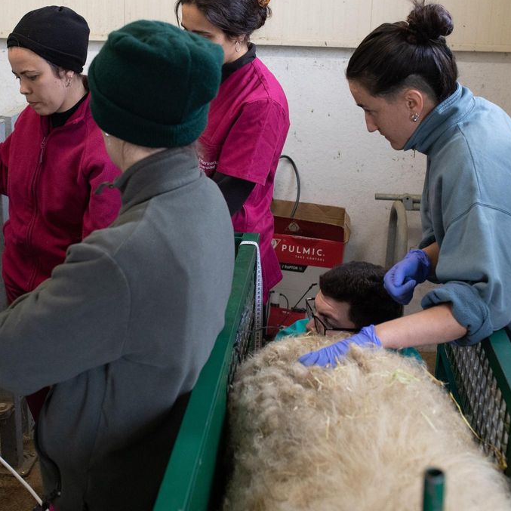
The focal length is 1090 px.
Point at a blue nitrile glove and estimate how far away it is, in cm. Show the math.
Pixel: (340, 348)
Endpoints: (302, 364), (375, 333)
Apparent size = sqrt((375 - 302)^2 + (364 - 333)^2) = 79 px
Real size: about 15.1 cm
Depth = focal length * real size / apparent size = 1090 * 15.1 / 79 = 208.3 cm
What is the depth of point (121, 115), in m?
1.917
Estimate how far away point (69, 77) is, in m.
2.683
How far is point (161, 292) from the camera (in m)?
1.851
